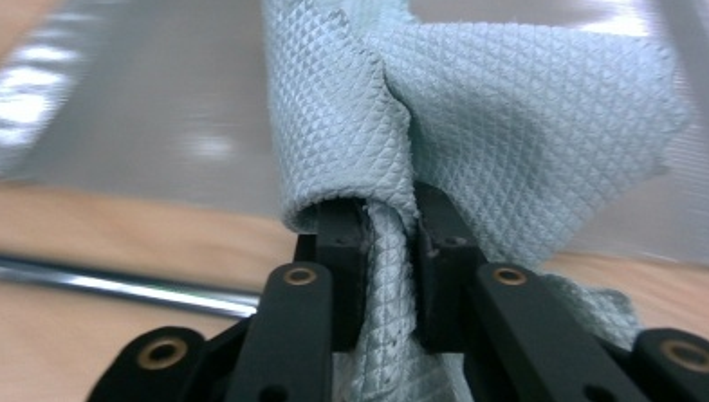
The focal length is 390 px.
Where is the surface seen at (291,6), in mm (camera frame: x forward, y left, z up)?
(93, 15, 47)

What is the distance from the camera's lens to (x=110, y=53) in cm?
16.2

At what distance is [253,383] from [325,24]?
77 millimetres

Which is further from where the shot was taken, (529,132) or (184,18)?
(184,18)

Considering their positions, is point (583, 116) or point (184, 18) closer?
point (583, 116)

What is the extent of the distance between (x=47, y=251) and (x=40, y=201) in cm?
2.0

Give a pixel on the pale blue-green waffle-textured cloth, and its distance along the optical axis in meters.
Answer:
(507, 114), 0.085 meters

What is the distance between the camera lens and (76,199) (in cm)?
12.7

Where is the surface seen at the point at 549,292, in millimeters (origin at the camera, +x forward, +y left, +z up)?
(66, -33, -15)

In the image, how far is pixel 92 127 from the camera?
14.2 centimetres

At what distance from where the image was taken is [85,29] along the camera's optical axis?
0.171 m

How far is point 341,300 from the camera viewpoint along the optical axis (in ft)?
0.250

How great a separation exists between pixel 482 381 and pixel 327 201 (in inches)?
1.89

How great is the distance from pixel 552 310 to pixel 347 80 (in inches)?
2.49

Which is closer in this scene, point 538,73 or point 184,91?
point 538,73

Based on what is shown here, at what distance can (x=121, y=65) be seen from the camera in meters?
0.158

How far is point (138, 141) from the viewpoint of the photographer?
0.138m

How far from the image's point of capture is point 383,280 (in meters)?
0.081
